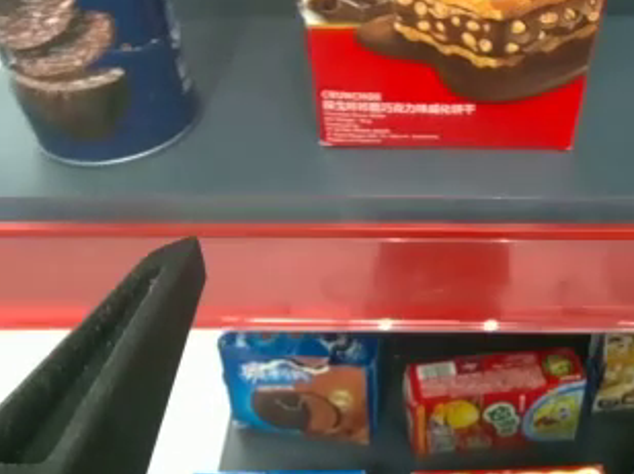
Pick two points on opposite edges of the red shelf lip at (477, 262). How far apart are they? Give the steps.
True size ≈ 4.0 cm
Opposite edges: (477, 224), (477, 329)
Apparent size = 329 - 224 = 105 px
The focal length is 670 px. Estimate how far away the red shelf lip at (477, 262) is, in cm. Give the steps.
Depth = focal length · true size / apparent size = 670 · 4.0 / 105 = 25.5 cm
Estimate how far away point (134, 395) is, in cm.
9.8
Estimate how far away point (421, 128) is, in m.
0.257
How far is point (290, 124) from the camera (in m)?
0.276
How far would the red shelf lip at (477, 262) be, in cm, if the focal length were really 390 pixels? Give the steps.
Depth = focal length · true size / apparent size = 390 · 4.0 / 105 = 14.9 cm
